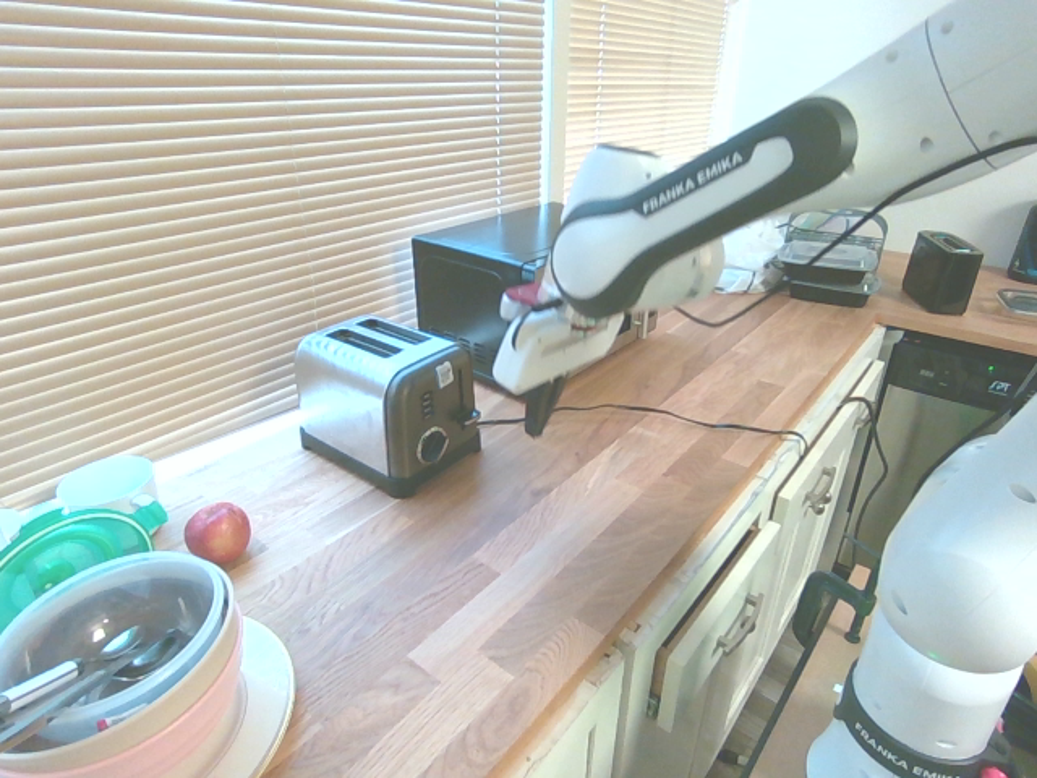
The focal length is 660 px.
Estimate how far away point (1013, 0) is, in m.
0.378
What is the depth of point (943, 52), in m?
0.403
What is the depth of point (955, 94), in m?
0.405
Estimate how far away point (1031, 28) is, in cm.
37.4
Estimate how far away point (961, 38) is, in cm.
39.6
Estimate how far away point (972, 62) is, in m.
0.394
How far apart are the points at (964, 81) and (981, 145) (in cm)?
4.7
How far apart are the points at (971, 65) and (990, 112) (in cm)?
3.2
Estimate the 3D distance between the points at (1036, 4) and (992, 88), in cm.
4.4
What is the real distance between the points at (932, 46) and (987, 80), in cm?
3.9
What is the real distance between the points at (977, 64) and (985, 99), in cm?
2.2
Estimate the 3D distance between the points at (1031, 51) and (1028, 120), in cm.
4.4
